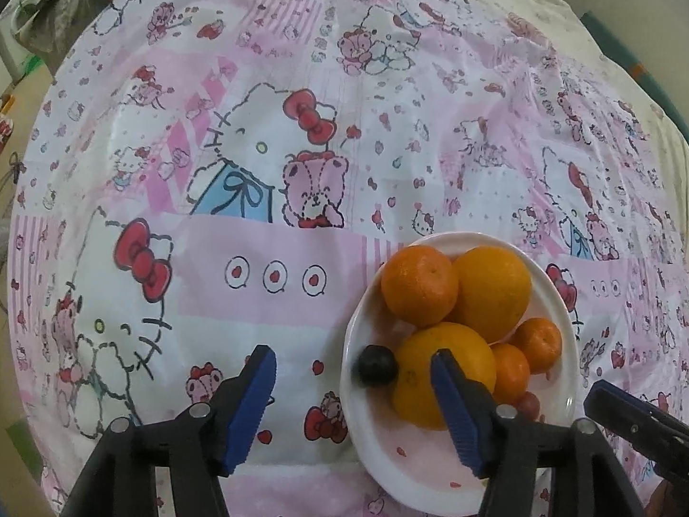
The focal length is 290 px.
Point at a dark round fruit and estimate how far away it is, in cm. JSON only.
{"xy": [378, 366], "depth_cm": 14.8}
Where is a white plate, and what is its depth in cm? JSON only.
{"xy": [415, 463], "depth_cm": 15.6}
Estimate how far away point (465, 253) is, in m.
0.17
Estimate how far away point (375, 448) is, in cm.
14.3
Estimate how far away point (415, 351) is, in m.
0.15
